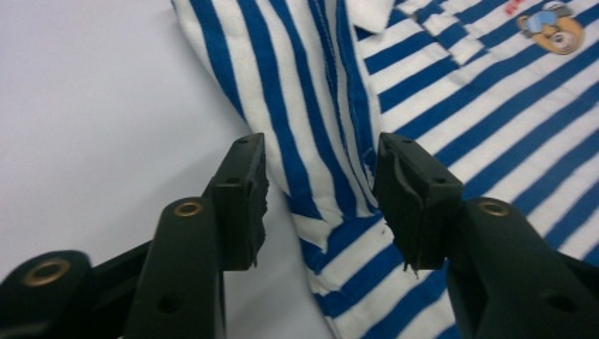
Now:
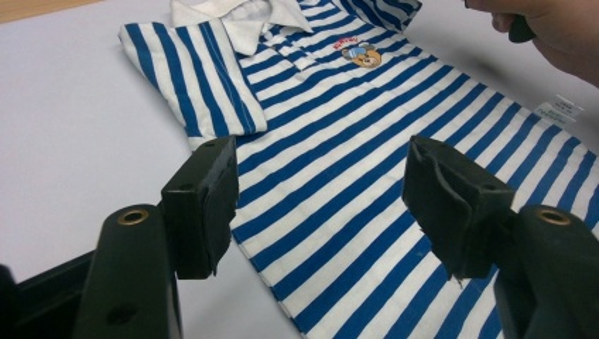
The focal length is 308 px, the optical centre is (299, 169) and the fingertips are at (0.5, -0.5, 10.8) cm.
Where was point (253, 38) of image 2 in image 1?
[384, 1]
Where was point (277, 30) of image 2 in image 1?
out of view
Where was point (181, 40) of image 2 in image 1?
[276, 13]
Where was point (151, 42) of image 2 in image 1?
[227, 17]
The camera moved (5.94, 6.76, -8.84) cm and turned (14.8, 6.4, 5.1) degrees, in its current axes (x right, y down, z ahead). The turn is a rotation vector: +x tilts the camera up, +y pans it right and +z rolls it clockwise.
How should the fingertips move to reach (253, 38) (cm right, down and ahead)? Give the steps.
Same point in image 1: (384, 1)
Lens distortion: small
With the camera's turn undone = (384, 1) rotated by (-14.8, -6.4, -5.1) degrees = (331, 91)
Shift in x = 331 - 253 = 78 px
Pixels from centre = 331 - 299 = 32 px
Depth = (focal length · move right - pixels from centre · move ahead) / shift = (308 · 5.94 - 32 · (-8.84)) / 78 = (1829.52 - (-282.88)) / 78 = 2112.4 / 78 = 27.1 cm
Right of the camera = (x - centre x) · depth / focal length = (253 - 299) · 27.1 / 308 = -4.0 cm
Down from the camera = (y - centre y) · depth / focal length = (38 - 169) · 27.1 / 308 = -11.5 cm
From the fingertips = (right, down, depth) - fingertips = (-4.0, -11.5, 27.1) - (0.5, -0.5, 10.8) = (-4.5, -11.0, 16.3) cm
If I closed now, would that point be between the fingertips? no
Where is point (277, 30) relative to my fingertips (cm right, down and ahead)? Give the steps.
Same point in image 1: out of view, so can't triangulate
Depth by eye ≈ 28.3 cm
Right of the camera = (x - centre x) · depth / focal length = (277 - 299) · 28.3 / 308 = -2.0 cm
Down from the camera = (y - centre y) · depth / focal length = (30 - 169) · 28.3 / 308 = -12.8 cm
From the fingertips = (right, down, depth) - fingertips = (-2.0, -12.8, 28.3) - (0.5, -0.5, 10.8) = (-2.5, -12.3, 17.5) cm
If I closed now, would that point be between the fingertips? no
